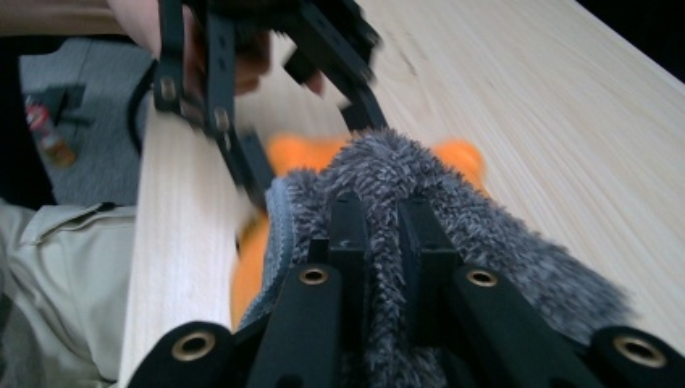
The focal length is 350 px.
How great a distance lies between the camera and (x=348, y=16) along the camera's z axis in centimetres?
17.8

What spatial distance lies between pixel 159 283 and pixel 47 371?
158mm

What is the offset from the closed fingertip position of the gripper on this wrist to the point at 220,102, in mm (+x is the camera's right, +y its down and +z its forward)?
(-59, -44, 31)

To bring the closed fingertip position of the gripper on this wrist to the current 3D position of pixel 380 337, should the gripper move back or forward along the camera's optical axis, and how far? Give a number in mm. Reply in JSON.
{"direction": "back", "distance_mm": 33}

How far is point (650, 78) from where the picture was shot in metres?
0.428

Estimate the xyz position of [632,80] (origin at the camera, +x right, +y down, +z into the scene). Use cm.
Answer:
(35.1, -13.8, 42.2)

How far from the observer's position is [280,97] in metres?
0.333

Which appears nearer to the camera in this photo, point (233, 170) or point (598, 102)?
point (233, 170)

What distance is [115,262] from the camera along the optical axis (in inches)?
12.04

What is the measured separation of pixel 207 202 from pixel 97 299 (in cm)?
14.0

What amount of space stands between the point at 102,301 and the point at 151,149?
5.30 inches

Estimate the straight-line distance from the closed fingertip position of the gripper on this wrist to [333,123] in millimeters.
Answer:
217

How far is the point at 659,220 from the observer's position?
28.5 centimetres

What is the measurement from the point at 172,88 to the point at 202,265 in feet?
0.408

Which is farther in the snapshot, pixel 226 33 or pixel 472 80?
pixel 472 80

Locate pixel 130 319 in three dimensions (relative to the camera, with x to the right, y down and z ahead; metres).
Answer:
(-0.121, 0.072, 0.199)

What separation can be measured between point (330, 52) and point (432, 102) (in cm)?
20.3

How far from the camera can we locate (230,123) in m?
0.145

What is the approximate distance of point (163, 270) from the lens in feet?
0.716

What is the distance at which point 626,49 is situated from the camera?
470 mm

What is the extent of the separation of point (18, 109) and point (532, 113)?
0.519m

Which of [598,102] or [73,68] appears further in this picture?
[73,68]

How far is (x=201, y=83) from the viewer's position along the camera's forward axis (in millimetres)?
149

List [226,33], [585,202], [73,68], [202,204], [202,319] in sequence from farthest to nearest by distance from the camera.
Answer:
[73,68]
[585,202]
[202,204]
[202,319]
[226,33]

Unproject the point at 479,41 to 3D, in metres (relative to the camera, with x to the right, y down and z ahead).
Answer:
(0.172, -0.192, 0.439)

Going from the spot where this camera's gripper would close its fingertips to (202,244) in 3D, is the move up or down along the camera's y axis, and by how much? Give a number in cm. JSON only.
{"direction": "down", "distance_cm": 2.7}

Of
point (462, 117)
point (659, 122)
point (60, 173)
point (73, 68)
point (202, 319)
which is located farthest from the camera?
point (73, 68)
